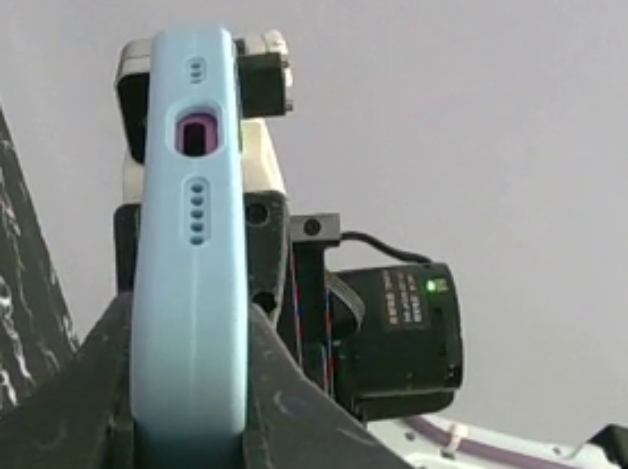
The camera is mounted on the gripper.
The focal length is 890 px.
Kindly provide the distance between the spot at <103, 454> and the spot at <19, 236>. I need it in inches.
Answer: 29
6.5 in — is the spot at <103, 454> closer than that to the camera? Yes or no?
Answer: yes
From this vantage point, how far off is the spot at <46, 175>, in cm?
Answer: 84
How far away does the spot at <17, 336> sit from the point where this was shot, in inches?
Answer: 28
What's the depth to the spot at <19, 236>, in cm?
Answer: 76
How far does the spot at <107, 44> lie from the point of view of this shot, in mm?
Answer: 836
